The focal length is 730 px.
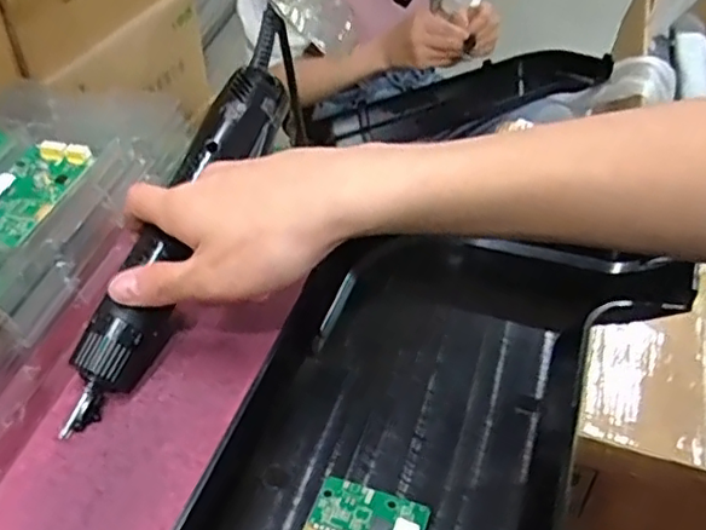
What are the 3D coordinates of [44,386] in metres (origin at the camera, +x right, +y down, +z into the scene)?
(-0.159, 0.062, 0.361)

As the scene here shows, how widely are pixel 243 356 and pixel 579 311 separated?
0.637ft

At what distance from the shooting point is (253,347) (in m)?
0.395

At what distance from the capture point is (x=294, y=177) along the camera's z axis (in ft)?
1.041

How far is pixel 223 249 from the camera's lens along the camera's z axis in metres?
0.328

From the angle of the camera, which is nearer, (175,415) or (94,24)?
(175,415)

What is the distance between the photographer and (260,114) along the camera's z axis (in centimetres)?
40.9

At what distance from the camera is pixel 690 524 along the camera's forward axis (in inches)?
26.95

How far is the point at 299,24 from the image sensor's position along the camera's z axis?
16.95 inches

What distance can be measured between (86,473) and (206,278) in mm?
110

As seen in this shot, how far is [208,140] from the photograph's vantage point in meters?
0.396

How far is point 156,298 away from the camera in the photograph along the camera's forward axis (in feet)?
1.146

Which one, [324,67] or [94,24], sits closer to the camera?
[324,67]

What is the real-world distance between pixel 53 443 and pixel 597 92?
1.082 m

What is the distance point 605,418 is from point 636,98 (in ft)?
1.847

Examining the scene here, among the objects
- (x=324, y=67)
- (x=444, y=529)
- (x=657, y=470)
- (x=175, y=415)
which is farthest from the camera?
(x=324, y=67)

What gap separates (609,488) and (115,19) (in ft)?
4.178

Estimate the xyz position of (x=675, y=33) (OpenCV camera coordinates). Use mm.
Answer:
(543, -389, 1334)

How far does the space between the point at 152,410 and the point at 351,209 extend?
149 millimetres

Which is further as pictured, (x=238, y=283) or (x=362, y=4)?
(x=362, y=4)

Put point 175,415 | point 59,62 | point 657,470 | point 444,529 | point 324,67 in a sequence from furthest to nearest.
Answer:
point 59,62, point 324,67, point 657,470, point 175,415, point 444,529

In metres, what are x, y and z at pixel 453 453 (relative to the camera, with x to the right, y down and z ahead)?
(0.047, 0.088, 0.342)

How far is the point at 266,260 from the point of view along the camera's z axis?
1.053ft
